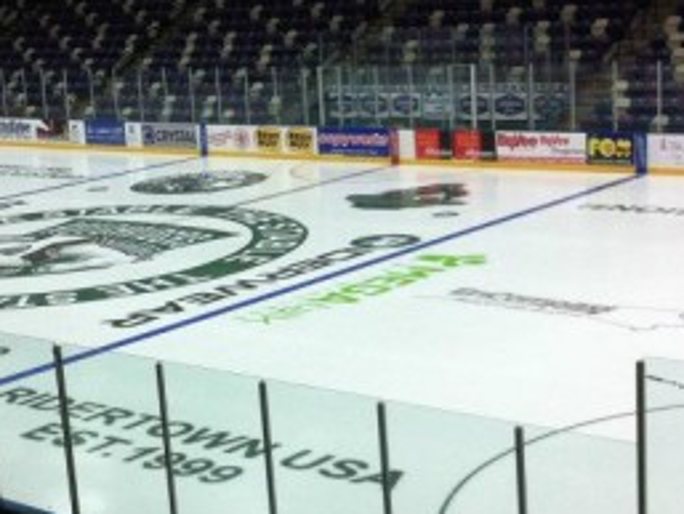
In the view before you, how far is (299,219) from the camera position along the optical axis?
76.8 feet

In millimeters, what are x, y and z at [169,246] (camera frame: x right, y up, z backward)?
(-2565, 159, -21605)

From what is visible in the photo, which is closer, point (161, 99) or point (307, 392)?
point (307, 392)

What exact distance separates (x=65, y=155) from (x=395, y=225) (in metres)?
13.7

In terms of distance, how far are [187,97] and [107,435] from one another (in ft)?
78.6

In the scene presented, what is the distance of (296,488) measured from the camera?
8509 mm

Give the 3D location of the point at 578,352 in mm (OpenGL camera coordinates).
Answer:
(2351, -959, -14834)

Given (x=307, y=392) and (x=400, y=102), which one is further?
(x=400, y=102)

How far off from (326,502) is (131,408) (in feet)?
4.96

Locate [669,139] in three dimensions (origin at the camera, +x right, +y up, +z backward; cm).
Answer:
(566, 203, -2605)

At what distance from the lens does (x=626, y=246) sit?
2011 centimetres

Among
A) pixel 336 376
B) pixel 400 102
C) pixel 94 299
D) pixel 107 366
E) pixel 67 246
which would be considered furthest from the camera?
pixel 400 102

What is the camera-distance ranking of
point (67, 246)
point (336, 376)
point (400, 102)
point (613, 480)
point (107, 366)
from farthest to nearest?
point (400, 102)
point (67, 246)
point (336, 376)
point (107, 366)
point (613, 480)

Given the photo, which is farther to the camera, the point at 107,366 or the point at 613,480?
the point at 107,366

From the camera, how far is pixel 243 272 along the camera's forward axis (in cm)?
1944

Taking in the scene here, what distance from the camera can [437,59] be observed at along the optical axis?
31.2 m

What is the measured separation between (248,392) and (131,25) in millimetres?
31854

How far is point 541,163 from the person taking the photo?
27601mm

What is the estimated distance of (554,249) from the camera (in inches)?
791

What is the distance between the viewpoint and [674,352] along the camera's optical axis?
582 inches

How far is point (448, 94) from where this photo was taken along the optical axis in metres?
28.5

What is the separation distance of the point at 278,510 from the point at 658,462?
2.23 meters

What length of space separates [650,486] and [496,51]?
873 inches
